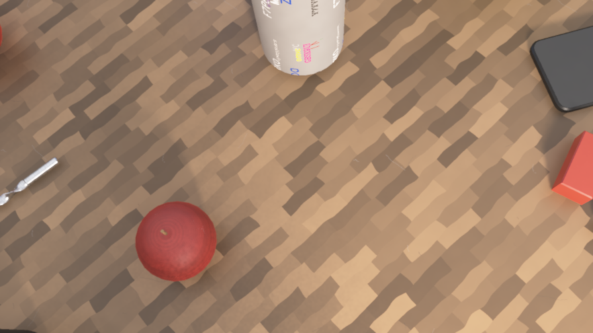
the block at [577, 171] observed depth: 45 centimeters.
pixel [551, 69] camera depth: 49 centimeters.
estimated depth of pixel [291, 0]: 40 centimeters.
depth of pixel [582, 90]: 49 centimeters.
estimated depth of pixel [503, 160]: 48 centimeters.
